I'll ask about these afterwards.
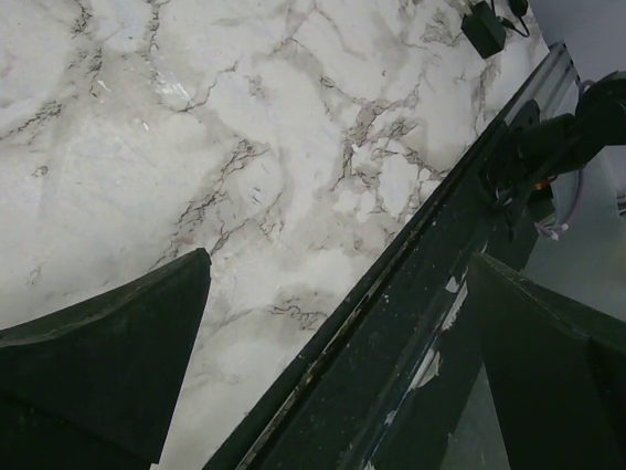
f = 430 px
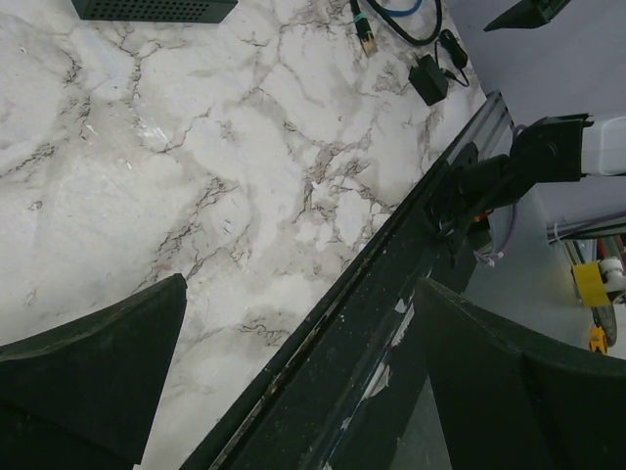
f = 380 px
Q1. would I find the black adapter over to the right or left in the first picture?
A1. right

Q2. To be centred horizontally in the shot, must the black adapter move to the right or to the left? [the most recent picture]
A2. left

